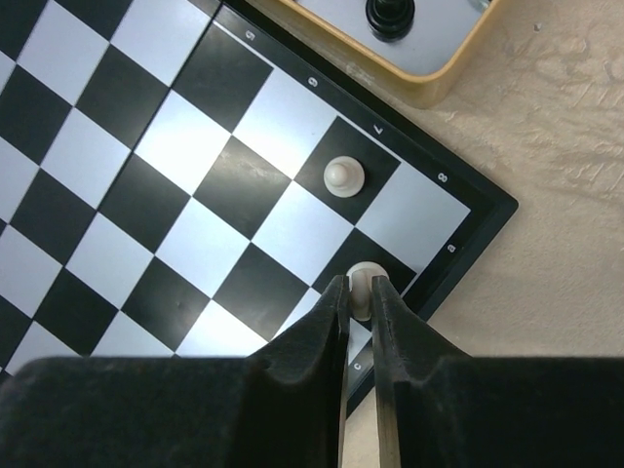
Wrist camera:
the white pawn at 343,175 measured width ... 1.6 centimeters
Euclidean distance the white pawn at 343,175 to the chessboard at 151,233 ... 9.0 centimeters
